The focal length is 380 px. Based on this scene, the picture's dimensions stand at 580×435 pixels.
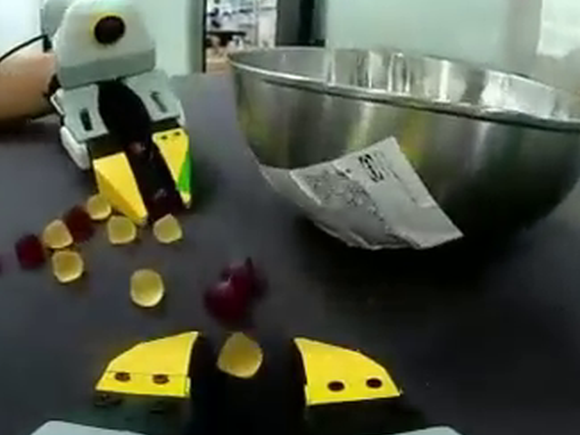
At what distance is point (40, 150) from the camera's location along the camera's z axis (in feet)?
0.881

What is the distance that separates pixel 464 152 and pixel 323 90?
4.7 centimetres

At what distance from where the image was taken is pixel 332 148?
0.393ft

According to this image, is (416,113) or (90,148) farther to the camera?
(90,148)

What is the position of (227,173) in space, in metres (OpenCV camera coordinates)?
(-0.044, -0.031, 0.262)

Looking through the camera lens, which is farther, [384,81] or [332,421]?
[384,81]

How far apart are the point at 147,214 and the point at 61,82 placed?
0.446ft

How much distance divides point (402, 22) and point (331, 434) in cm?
72.7

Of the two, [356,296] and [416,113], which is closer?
[416,113]

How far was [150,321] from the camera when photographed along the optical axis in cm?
13.3

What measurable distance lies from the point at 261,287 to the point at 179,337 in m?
0.060

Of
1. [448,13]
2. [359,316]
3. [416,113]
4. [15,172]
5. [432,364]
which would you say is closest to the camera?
[416,113]

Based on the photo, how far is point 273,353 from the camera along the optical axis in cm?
12.8

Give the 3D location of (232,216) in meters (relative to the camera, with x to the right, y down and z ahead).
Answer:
(-0.032, 0.000, 0.210)

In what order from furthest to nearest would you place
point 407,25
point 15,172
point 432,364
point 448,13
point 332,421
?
point 407,25 > point 448,13 > point 15,172 > point 432,364 > point 332,421

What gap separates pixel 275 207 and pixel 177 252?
0.071m

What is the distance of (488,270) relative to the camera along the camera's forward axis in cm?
18.0

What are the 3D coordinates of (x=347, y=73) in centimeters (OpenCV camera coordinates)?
(3.9, -9.2, 23.1)

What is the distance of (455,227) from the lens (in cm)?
12.2

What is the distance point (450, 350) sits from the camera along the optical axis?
132 mm

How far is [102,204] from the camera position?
201mm

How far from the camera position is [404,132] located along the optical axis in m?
0.105

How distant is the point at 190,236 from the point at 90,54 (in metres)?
0.158
